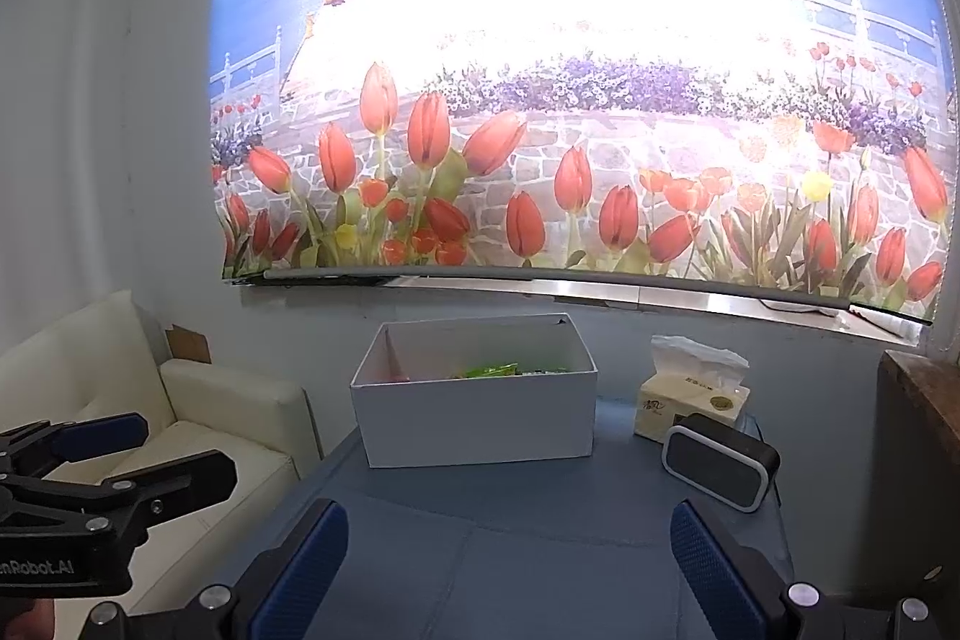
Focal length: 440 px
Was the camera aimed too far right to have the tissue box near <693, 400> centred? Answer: no
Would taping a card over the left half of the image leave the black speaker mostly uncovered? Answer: yes
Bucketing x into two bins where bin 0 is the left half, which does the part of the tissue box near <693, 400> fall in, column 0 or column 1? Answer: column 1
